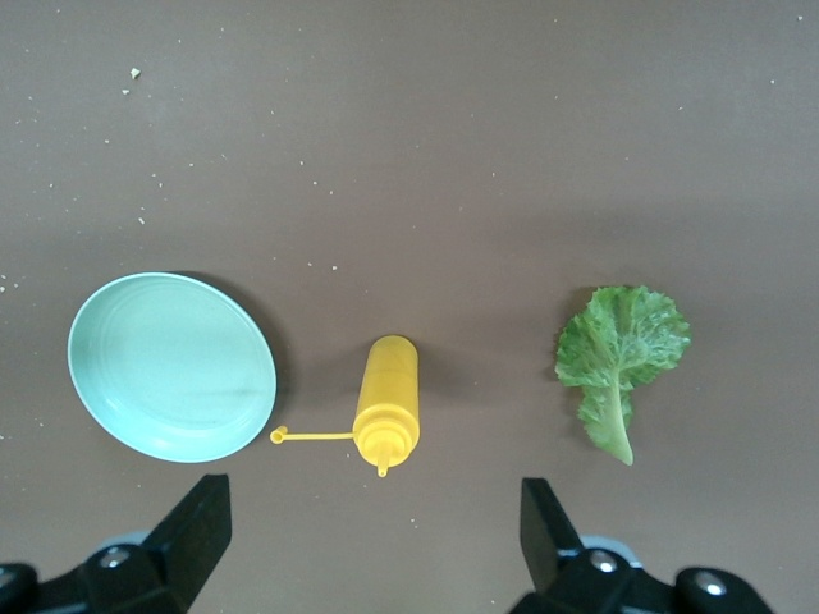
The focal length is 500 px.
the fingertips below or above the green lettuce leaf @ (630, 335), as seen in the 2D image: Below
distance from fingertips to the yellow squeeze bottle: 173mm
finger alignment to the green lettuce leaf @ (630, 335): Right by 211mm; up by 3mm
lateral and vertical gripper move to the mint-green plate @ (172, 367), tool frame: Left by 224mm; down by 35mm
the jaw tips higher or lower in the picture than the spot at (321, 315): Lower
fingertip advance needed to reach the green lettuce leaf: 284mm
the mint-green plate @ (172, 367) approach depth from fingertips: 323mm
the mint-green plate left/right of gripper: Left
